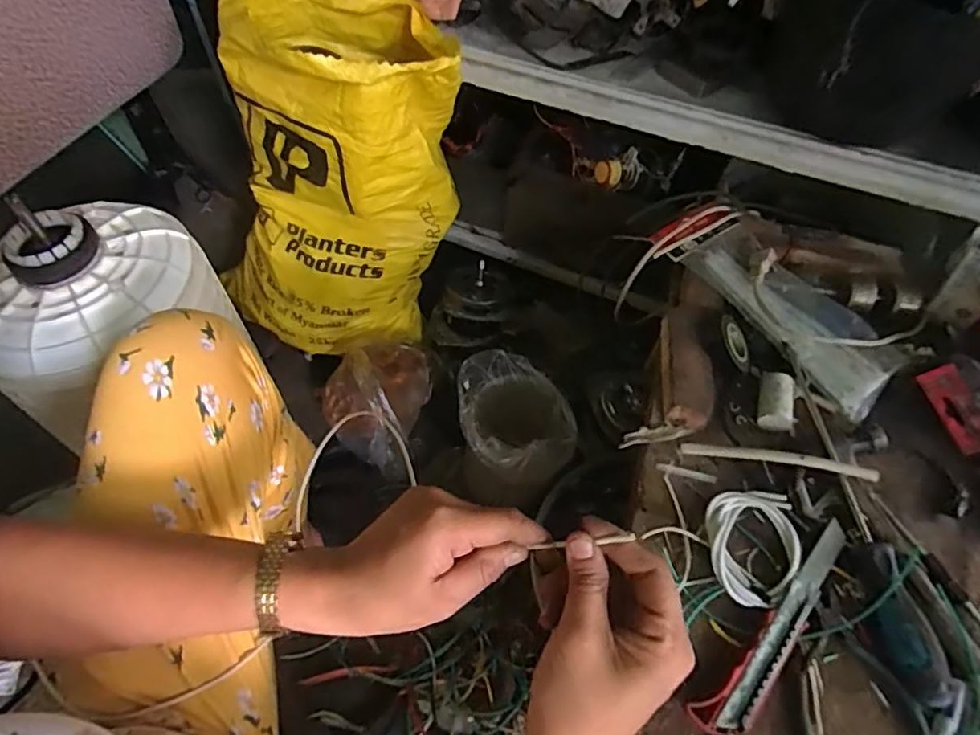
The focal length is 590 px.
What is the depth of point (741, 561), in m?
0.500
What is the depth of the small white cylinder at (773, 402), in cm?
58.3
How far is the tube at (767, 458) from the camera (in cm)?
53.9
